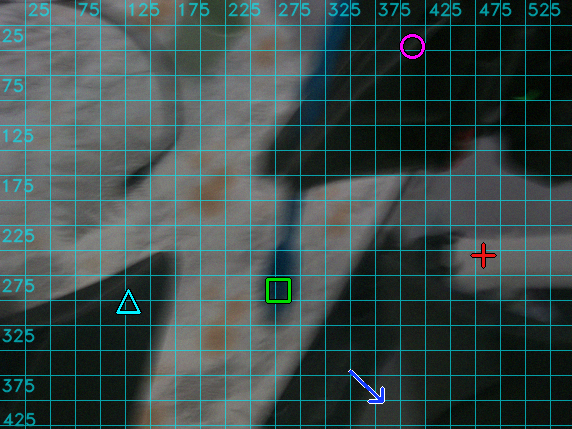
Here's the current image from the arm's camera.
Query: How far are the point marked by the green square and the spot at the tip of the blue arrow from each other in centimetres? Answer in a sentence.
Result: A straight line from the point marked by the green square to the spot at the tip of the blue arrow would be 47.7cm long.
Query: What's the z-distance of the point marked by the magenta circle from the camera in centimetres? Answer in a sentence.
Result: The camera is separated from the point marked by the magenta circle by 12.7cm.
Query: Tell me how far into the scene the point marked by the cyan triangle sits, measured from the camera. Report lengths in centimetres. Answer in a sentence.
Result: By my estimate, the point marked by the cyan triangle is 10.5cm from the camera.
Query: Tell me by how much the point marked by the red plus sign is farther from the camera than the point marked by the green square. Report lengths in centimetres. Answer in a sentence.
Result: Taking the point marked by the green square as the reference, the point marked by the red plus sign is farther away by 27.8cm.
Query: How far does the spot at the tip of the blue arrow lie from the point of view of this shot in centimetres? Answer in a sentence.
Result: In this image, the depth of the spot at the tip of the blue arrow is roughly 53.1cm.
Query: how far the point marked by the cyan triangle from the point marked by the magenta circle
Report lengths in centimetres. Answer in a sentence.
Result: Between the point marked by the cyan triangle and the point marked by the magenta circle, the distance is 13.1cm.
